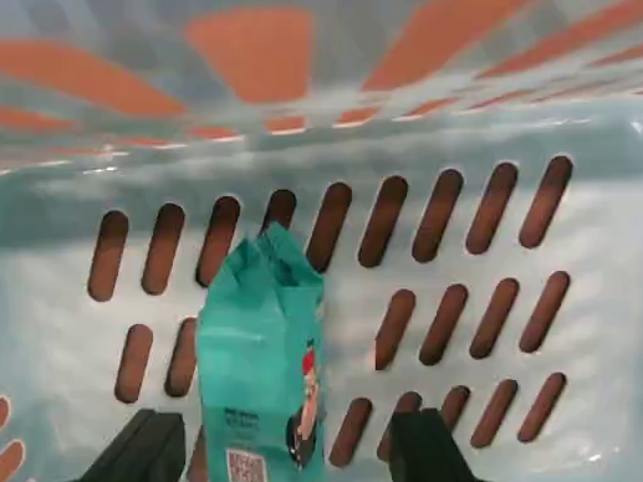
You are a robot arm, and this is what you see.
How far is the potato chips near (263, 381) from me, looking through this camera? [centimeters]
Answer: Around 15.4 centimeters.
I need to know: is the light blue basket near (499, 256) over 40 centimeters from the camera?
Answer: No.
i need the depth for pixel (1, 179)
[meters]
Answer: Around 0.172 meters.
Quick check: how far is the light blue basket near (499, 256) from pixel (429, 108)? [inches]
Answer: Around 2.7 inches.
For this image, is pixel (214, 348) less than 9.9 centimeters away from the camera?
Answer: No.
